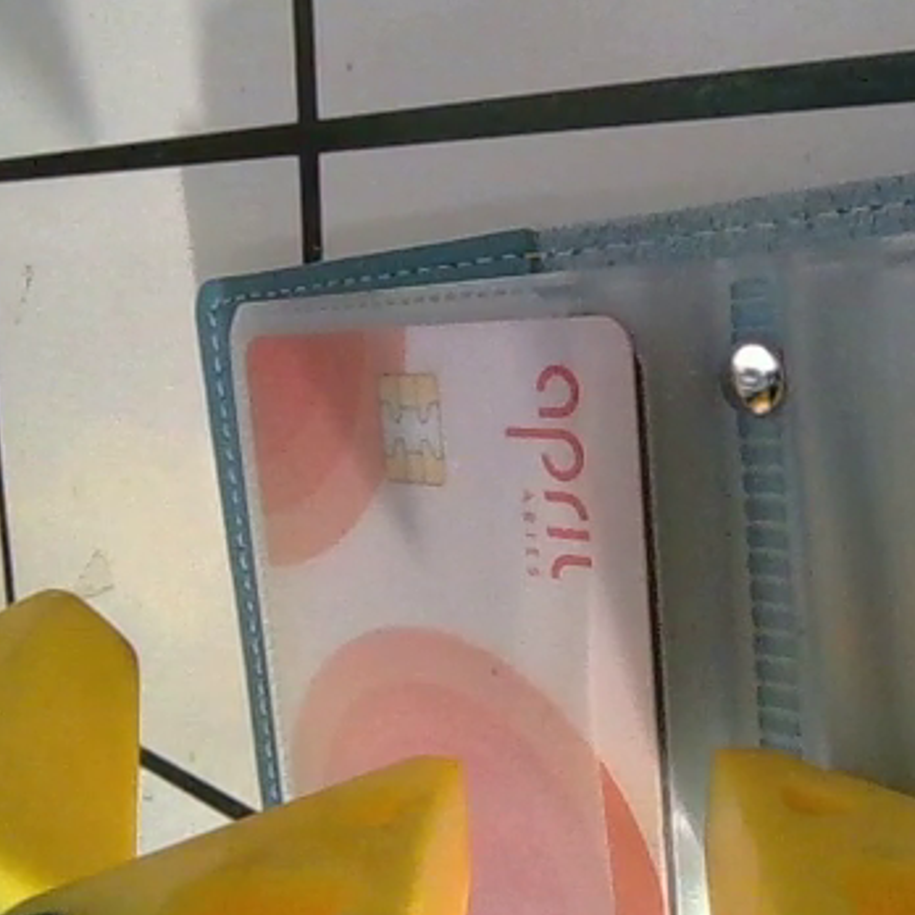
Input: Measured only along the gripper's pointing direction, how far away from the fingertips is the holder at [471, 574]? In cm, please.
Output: 2.5
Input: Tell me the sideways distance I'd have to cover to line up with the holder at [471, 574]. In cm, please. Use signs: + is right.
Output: -1.2
